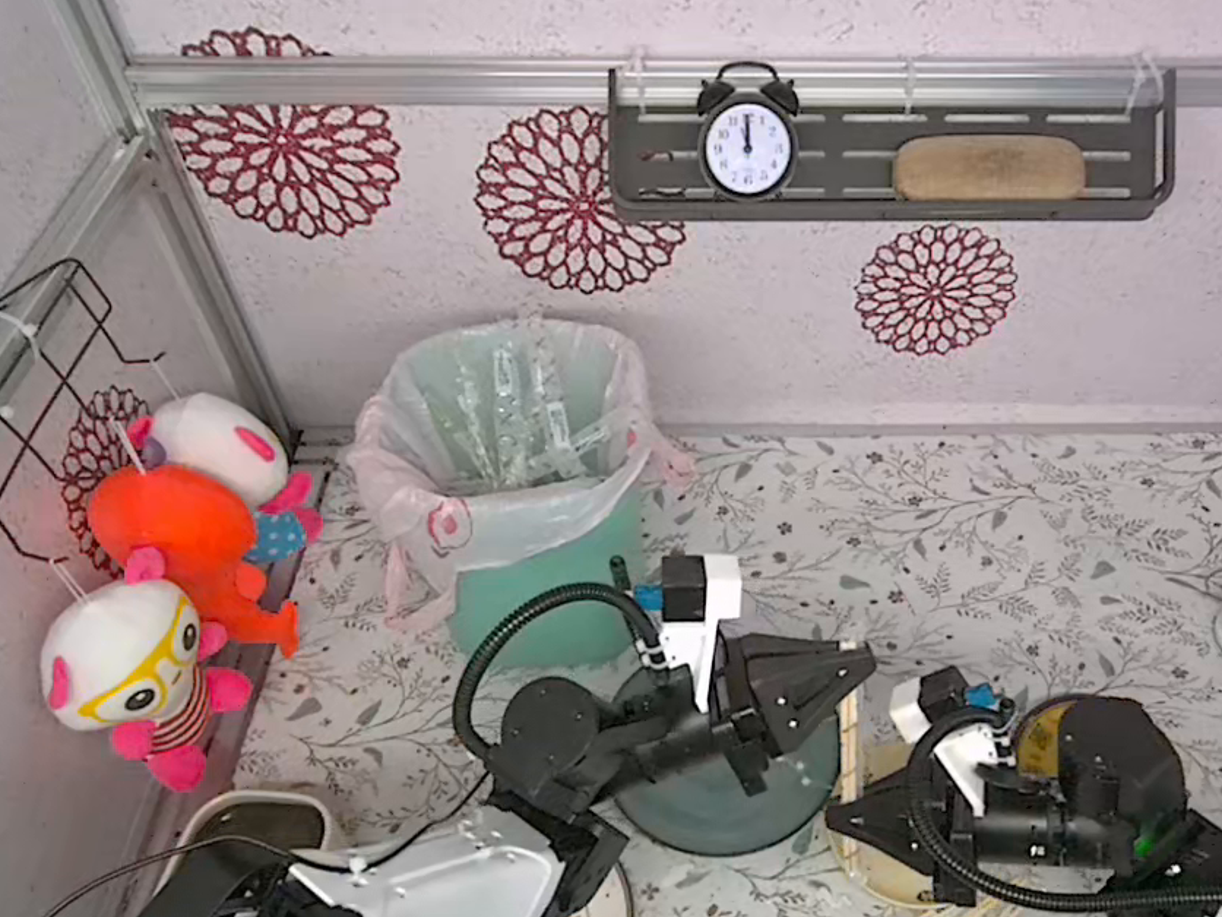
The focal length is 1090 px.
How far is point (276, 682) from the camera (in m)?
1.037
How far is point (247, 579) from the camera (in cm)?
99.0
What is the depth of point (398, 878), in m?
0.530
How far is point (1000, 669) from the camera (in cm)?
104.3
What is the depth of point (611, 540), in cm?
84.9
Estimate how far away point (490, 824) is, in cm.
62.9
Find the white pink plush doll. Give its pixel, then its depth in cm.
(285, 506), 104.4 cm
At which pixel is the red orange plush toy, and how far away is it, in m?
(227, 584), 0.982 m
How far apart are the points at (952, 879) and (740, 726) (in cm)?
18.0
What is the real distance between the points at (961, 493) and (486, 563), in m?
0.562
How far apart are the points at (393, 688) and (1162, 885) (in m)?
0.702
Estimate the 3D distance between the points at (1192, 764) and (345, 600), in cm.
82.7
